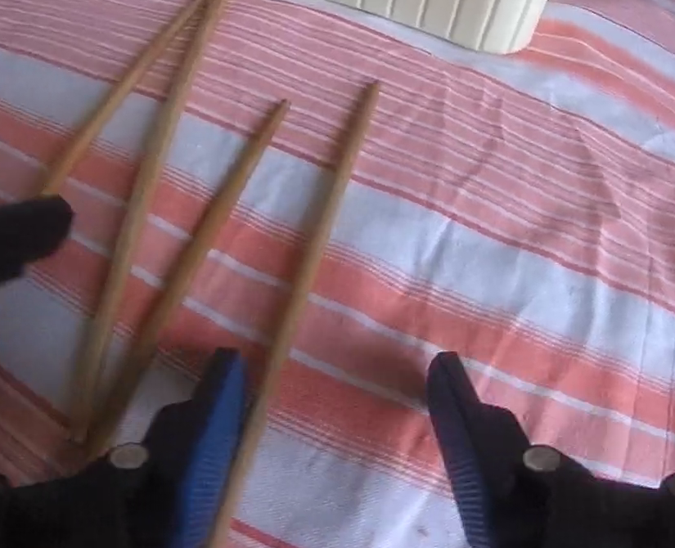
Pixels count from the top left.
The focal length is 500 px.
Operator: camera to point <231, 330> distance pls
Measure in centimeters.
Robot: 12.9cm
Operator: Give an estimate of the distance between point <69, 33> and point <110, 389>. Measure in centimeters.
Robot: 16.5cm
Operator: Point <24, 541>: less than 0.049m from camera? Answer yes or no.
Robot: no
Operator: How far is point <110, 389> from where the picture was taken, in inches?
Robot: 4.5in
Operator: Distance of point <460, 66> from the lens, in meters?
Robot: 0.196m
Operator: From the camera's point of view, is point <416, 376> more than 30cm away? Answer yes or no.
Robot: no
